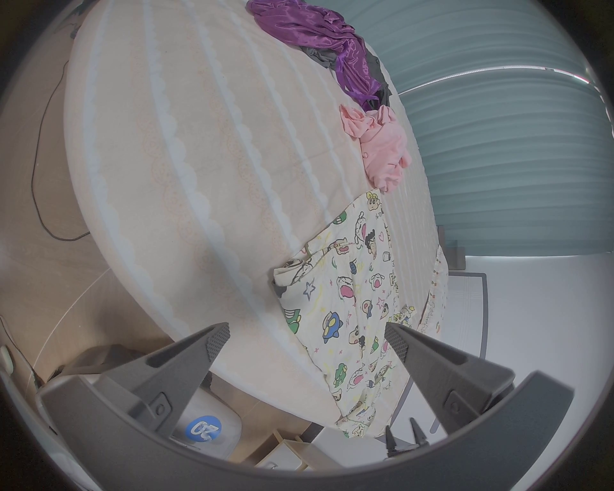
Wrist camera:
Point (290,178) is it farther from camera than point (241,141)? Yes or no?
Answer:
yes
Point (370,156) is it farther from camera than point (259,112)? Yes or no?
Answer:
yes
Point (331,120) is it farther from camera than point (433,203)? Yes or no?
Answer:
no
Guess how far point (169,173) is from the lens.
Answer:
It's about 11.1 cm away.
